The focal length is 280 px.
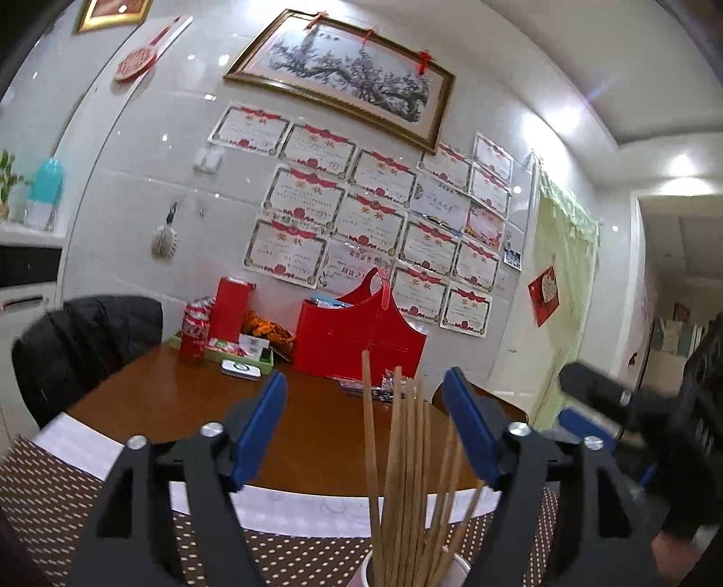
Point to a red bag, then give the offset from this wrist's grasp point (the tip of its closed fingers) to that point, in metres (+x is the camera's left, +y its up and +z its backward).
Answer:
[356, 339], offset (0.020, -0.074, -0.696)

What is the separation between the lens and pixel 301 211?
92.6 cm

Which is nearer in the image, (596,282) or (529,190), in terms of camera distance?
(529,190)

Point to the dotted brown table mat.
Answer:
(40, 510)

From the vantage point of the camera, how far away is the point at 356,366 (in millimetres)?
839

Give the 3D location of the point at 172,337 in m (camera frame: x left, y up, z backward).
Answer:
(0.488, -0.090, -0.587)

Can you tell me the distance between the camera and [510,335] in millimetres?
1416

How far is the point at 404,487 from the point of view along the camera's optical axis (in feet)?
0.507

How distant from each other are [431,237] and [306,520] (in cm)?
106.0

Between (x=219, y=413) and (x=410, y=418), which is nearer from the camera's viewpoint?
(x=410, y=418)

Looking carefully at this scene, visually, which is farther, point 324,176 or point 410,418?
point 324,176

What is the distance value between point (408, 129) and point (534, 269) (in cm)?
110.5

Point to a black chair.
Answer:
[81, 352]

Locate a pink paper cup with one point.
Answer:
(371,574)

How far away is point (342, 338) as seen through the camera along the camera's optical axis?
0.817 m

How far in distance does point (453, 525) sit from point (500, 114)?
70.27 inches

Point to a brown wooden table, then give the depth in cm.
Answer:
[190,401], 39.6 cm

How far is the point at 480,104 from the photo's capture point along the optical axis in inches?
44.54

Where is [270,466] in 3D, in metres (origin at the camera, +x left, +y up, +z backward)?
(0.128, -0.227, -0.323)

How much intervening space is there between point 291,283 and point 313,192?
336 millimetres

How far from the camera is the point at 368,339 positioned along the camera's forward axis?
0.836 m

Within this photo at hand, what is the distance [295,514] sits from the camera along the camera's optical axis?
0.801ft

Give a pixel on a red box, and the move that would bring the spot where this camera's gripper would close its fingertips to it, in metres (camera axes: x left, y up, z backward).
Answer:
[232, 307], offset (0.383, 0.020, -0.626)
